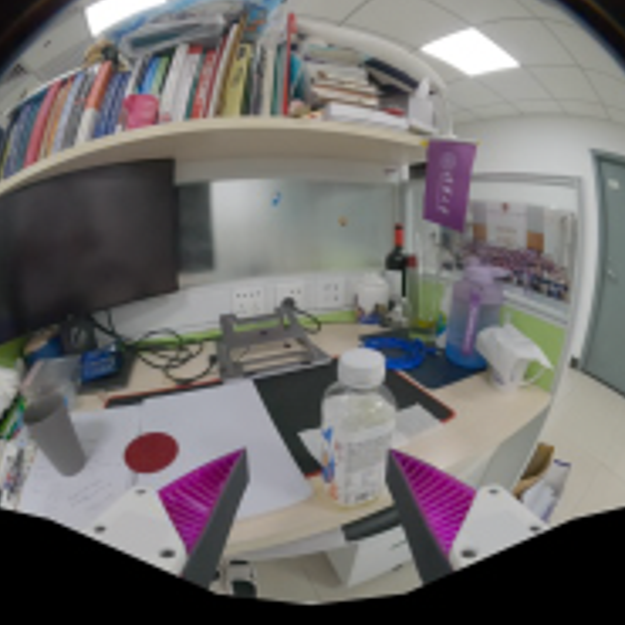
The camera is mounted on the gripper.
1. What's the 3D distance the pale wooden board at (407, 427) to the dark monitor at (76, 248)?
~715 millimeters
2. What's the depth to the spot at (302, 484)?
~307 millimeters
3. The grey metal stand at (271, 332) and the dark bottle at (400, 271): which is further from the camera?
the dark bottle
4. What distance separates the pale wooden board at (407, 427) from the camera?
~406 millimeters
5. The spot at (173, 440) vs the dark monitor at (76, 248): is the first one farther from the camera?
no
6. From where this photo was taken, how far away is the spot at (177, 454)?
~341 millimeters
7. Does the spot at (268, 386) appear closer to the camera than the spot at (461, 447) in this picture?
no
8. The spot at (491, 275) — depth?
~510 millimeters
